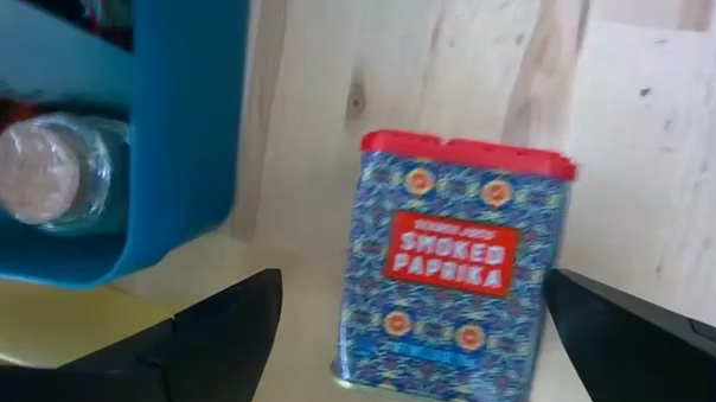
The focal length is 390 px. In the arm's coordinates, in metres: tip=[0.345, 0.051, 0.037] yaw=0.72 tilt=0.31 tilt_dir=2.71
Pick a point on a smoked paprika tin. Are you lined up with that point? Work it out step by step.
Smoked paprika tin: at (462, 199)
Where the gripper would land: (418, 281)
Gap right in the image ≈ 0.013 m
Gap up in the image ≈ 0.024 m
Image right, in the arm's axes = (cos(yaw), sin(yaw)) = (cos(0.72), sin(0.72)) = (0.752, 0.659)
Image up, in the arm's axes = (-sin(yaw), cos(yaw)) = (-0.659, 0.752)
Move = gap right × image right + gap up × image up = 0.013 × (0.752, 0.659) + 0.024 × (-0.659, 0.752) = (-0.006, 0.027) m
New position = tip + move = (0.345, 0.051) + (-0.006, 0.027) = (0.339, 0.078) m
Length of the move = √((-0.006)² + 0.027²) = 0.028 m
Lined up (within 0.02 m)? 0.028 ≥ 0.02, so no
